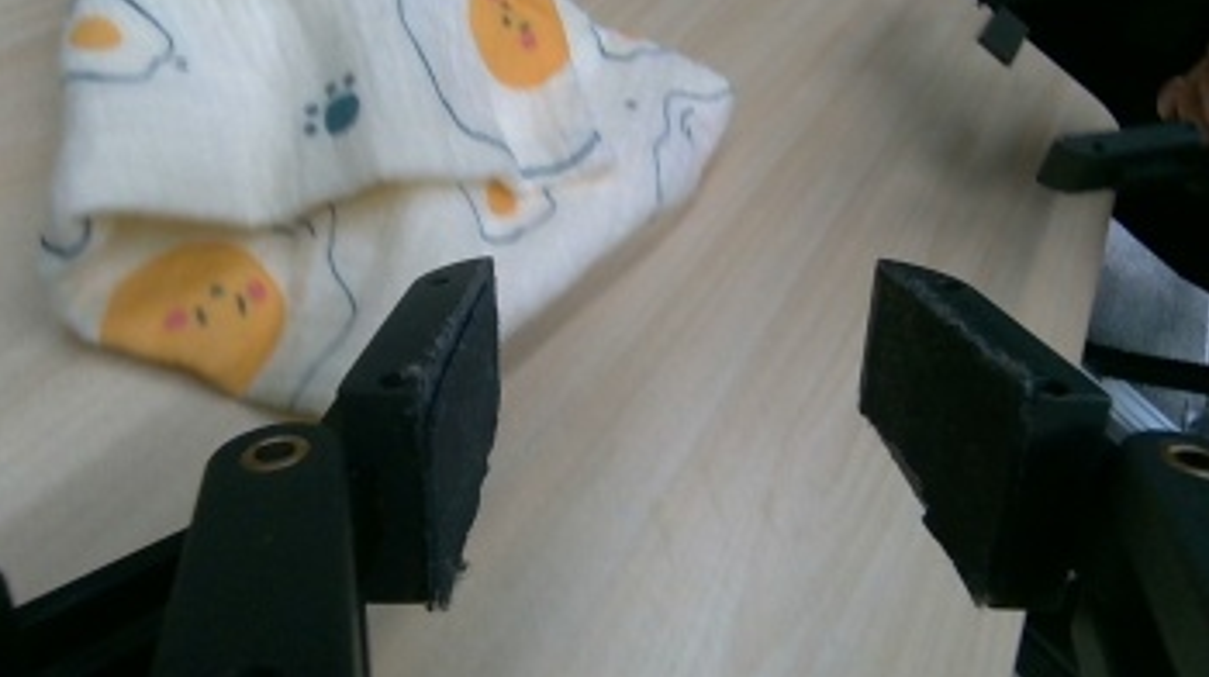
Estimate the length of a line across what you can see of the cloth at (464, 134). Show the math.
Actual span ≈ 16.9 cm
Endpoints: (67, 134), (720, 134)
Span in the image = 720 − 67 = 653 px
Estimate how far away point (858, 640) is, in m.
0.186
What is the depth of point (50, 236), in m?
0.150
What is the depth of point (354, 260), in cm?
16.7
